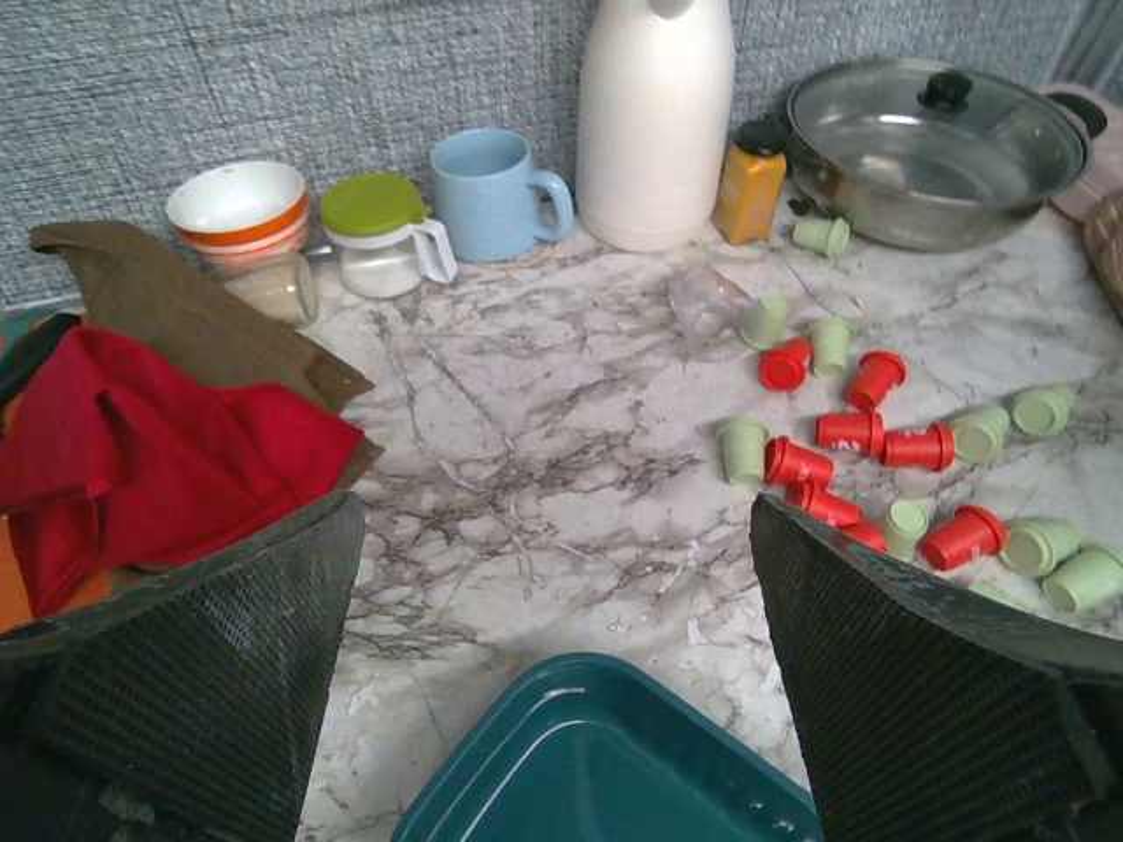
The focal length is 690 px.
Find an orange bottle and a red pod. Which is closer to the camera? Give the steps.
Orange bottle: at (755, 171), depth: about 59.8 cm
Red pod: at (972, 534), depth: about 43.2 cm
Depths: 43.2 < 59.8
Closer: red pod
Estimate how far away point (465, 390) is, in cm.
54.7
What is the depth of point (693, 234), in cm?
65.7
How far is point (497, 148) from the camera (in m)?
0.613
